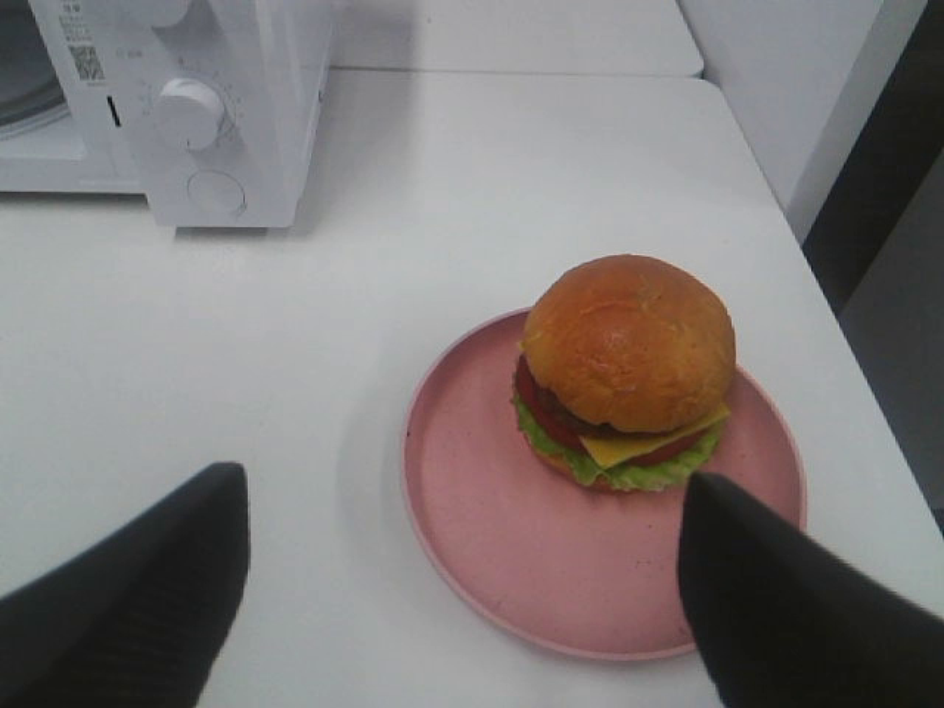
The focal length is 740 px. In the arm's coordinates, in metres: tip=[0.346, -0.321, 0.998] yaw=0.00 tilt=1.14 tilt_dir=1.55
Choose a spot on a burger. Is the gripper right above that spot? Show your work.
Burger: at (626, 363)
Going straight down, the gripper lands: below the picture
Gap right in the picture ≈ 0.081 m
Gap up in the picture ≈ 0.159 m
Picture right, in the arm's axes = (cos(yaw), sin(yaw)) = (cos(0.00), sin(0.00)) = (1.000, 0.000)
Picture up, in the arm's axes = (-sin(yaw), cos(yaw)) = (0.000, 1.000)
Move = gap right · picture right + gap up · picture up = 0.081 · (1.000, 0.000) + 0.159 · (0.000, 1.000) = (0.081, 0.159) m
Target = tip + move = (0.346, -0.321) + (0.081, 0.159) = (0.427, -0.162) m
Distance to move = √(0.081² + 0.159²) = 0.178 m
Lined up (within 0.02 m)? 0.178 ≥ 0.02, so no
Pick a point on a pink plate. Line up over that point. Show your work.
Pink plate: at (487, 518)
Going straight down, the gripper lands: below the picture
Gap right in the picture ≈ 0.024 m
Gap up in the picture ≈ 0.127 m
Picture right, in the arm's axes = (cos(yaw), sin(yaw)) = (cos(0.00), sin(0.00)) = (1.000, 0.000)
Picture up, in the arm's axes = (-sin(yaw), cos(yaw)) = (0.000, 1.000)
Move = gap right · picture right + gap up · picture up = 0.024 · (1.000, 0.000) + 0.127 · (0.000, 1.000) = (0.024, 0.127) m
Target = tip + move = (0.346, -0.321) + (0.024, 0.127) = (0.370, -0.194) m
Distance to move = √(0.024² + 0.127²) = 0.129 m
Lined up before the move (within 0.02 m)? 0.129 ≥ 0.02, so no
